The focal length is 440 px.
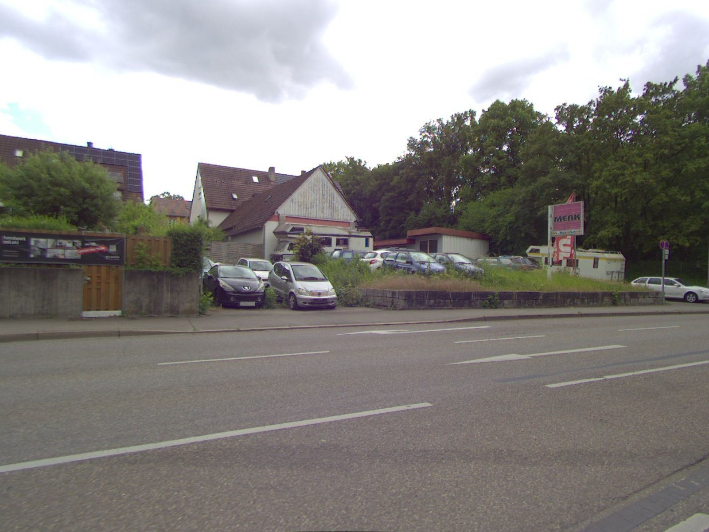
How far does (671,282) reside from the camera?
28.1m

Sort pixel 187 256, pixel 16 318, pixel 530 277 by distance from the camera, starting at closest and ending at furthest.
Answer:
pixel 16 318 → pixel 187 256 → pixel 530 277

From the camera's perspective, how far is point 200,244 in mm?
12882

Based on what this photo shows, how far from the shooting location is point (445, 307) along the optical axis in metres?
15.5

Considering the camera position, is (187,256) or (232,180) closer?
(187,256)

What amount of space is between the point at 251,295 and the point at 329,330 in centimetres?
587

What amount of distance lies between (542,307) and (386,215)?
43.3m

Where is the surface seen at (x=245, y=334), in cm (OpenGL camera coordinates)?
(-237, -141, -938)

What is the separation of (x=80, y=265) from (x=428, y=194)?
49238 millimetres

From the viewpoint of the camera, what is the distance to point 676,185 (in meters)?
32.4

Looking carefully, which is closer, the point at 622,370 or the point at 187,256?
the point at 622,370

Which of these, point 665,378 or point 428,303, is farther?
point 428,303

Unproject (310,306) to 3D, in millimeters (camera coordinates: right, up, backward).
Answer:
(-1552, -1353, -15378)

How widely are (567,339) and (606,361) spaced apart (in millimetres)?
2420

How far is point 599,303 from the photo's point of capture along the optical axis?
19602 millimetres

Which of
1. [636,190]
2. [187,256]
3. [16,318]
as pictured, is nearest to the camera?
[16,318]

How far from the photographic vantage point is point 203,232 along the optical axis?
42.1 feet

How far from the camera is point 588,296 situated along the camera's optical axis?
2024 cm

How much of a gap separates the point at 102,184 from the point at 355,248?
13324 millimetres

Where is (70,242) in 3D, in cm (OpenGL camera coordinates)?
(-737, 59, -1116)

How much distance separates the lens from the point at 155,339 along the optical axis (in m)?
8.25

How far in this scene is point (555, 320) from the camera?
13.6 metres

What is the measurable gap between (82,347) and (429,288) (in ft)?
38.4
